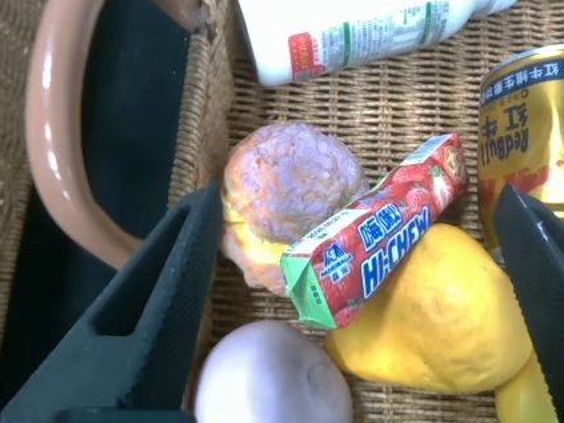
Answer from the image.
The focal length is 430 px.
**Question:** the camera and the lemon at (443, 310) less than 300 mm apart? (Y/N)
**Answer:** Y

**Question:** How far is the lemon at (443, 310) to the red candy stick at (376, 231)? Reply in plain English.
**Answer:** From the lemon at (443, 310) to the red candy stick at (376, 231) it is 41 mm.

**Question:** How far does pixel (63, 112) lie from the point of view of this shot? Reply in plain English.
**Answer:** Pixel (63, 112) lies at roughly 119 mm from the camera.

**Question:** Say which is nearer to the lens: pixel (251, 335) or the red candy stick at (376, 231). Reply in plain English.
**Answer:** Comparing pixel (251, 335) and the red candy stick at (376, 231), the smaller distance from the camera belongs to the red candy stick at (376, 231).

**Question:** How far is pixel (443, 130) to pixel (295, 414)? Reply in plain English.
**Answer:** Pixel (443, 130) and pixel (295, 414) sit about 172 mm from each other.

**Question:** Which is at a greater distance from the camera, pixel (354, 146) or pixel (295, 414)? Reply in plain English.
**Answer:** Of pixel (354, 146) and pixel (295, 414), the more remote from the camera is pixel (354, 146).

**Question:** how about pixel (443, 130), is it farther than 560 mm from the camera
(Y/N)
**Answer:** N

